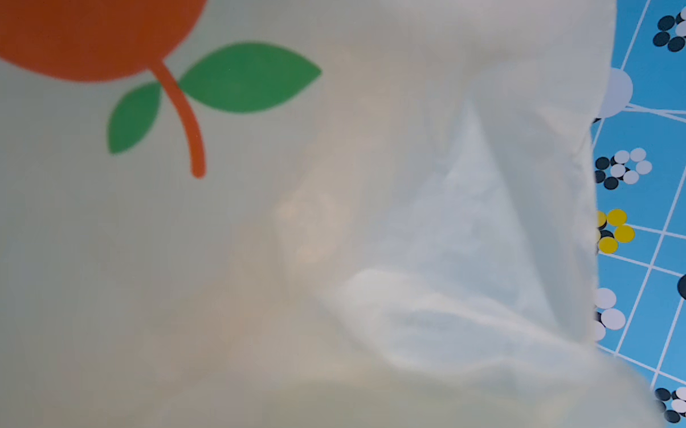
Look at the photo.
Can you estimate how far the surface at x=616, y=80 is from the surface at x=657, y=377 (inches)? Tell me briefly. Looks like 18.6 in.
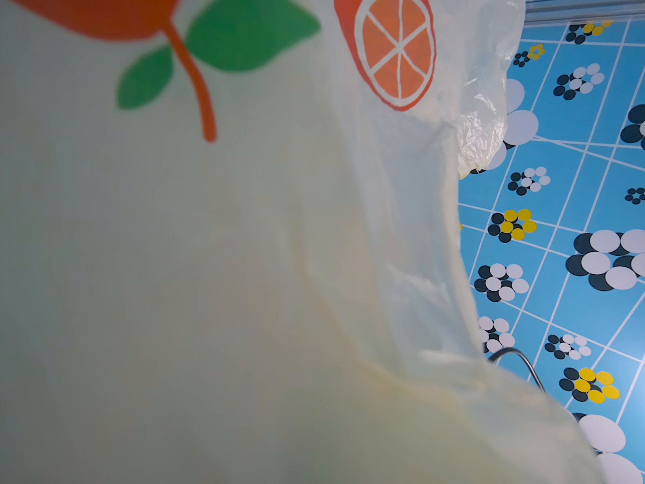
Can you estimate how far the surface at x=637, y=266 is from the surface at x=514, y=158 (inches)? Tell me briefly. Looks like 12.6 in.
